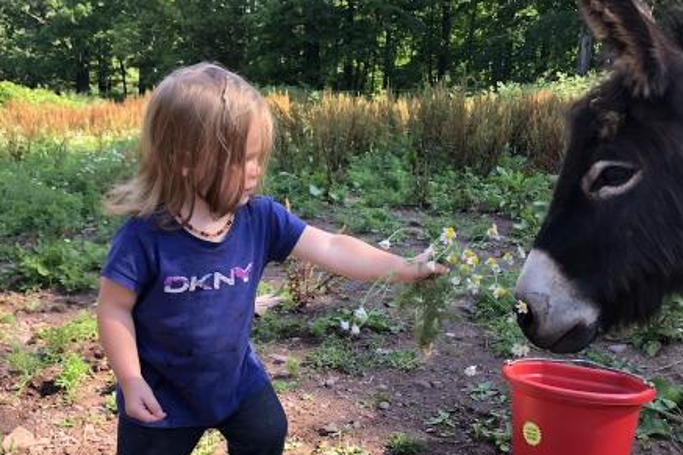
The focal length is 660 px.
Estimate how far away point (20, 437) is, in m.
2.78
